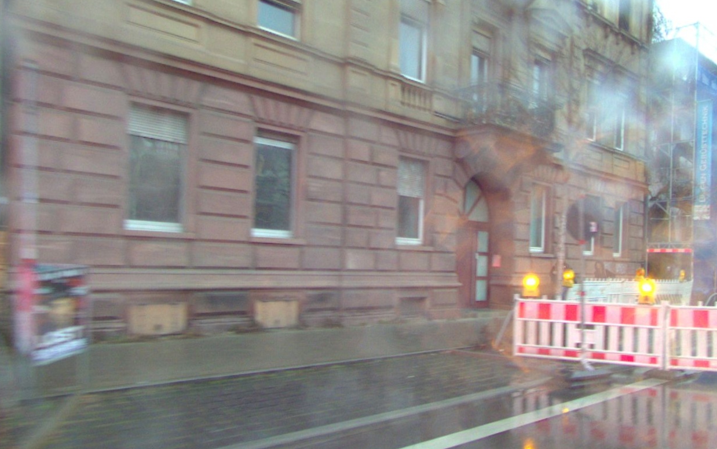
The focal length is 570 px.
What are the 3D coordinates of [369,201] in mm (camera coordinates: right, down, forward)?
(219, -462, 12101)

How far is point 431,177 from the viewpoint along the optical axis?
534 inches

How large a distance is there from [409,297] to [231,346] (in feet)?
18.1

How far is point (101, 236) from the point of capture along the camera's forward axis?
8462 millimetres

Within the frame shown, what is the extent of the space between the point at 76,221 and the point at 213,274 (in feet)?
7.76

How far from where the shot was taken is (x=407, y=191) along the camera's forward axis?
13.2 meters

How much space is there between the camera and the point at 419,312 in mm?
13255

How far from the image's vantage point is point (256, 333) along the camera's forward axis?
31.7 feet

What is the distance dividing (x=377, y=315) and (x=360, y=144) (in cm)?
344

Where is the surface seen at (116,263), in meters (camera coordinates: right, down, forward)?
(-3.69, 0.56, 8.59)

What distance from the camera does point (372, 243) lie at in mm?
12105

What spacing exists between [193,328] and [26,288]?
3.87 metres

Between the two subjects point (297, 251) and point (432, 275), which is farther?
point (432, 275)

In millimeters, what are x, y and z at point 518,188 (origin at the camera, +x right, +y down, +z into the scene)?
(4307, -907, 15793)

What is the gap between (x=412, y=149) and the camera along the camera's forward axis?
1300 centimetres

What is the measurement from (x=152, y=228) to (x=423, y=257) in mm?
6257

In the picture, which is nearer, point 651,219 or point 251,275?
point 251,275

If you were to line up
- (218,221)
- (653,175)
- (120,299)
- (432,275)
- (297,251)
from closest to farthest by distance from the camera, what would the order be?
(120,299) → (218,221) → (297,251) → (432,275) → (653,175)

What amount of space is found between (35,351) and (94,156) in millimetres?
3845

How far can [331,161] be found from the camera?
452 inches

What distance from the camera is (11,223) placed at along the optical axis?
770 centimetres

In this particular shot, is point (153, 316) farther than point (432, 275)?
No

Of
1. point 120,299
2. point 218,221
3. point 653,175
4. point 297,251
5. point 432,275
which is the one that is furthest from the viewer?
point 653,175
